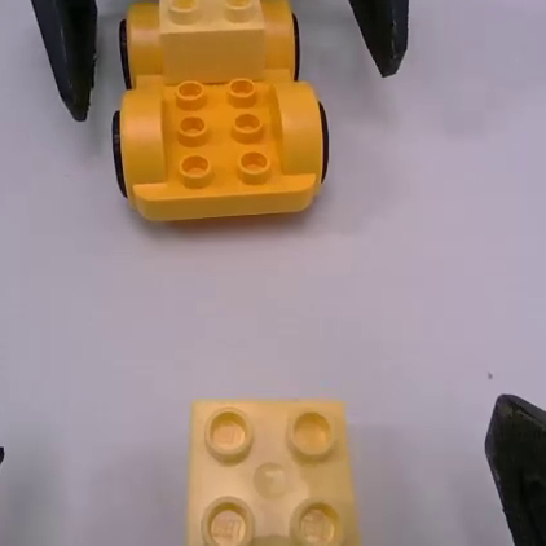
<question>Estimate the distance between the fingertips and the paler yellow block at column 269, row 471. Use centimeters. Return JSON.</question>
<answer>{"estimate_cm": 1.0}</answer>
